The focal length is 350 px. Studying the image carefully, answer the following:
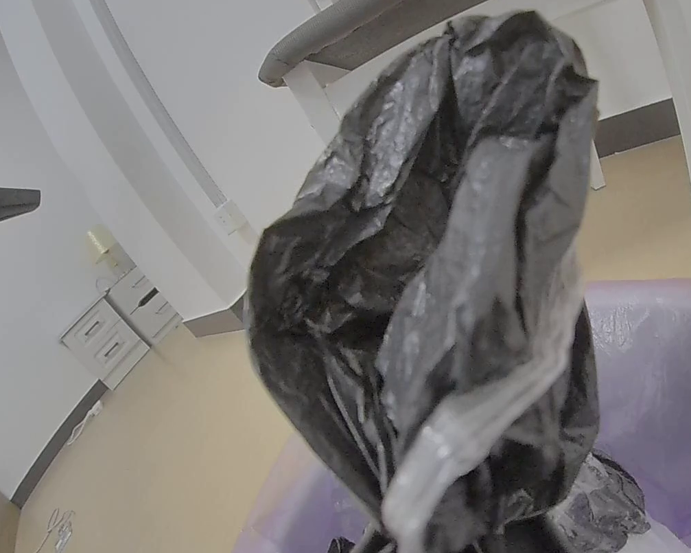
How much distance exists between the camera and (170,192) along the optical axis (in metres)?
1.157

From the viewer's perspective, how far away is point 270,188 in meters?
0.959

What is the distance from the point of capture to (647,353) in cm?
9.5

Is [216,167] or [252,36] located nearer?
[252,36]

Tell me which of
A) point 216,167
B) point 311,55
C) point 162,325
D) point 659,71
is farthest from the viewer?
point 162,325

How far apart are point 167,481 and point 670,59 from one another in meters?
1.148

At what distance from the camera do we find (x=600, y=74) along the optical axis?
582mm

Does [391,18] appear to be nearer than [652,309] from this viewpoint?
No

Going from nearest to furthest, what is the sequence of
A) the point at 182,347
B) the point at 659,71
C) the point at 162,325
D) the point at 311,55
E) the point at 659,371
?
the point at 659,371 → the point at 311,55 → the point at 659,71 → the point at 182,347 → the point at 162,325

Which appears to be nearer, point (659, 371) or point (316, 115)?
point (659, 371)

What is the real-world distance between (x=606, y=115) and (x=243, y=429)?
1074 millimetres

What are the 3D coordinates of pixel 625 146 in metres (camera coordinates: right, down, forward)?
(0.639, -0.315, 0.629)

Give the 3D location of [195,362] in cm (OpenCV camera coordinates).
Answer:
(-57.9, 31.7, 135.2)

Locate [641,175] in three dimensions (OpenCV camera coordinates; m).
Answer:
(0.575, -0.207, 0.525)

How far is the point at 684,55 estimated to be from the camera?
191 mm

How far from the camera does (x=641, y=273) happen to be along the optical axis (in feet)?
1.213

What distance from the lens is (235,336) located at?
127.4 cm

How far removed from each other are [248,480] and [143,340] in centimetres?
199.8

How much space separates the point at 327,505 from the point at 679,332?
159 mm

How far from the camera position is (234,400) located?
87.8 centimetres

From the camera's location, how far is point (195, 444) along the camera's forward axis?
2.716 ft

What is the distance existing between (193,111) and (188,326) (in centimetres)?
95.8

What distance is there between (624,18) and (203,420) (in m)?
1.365
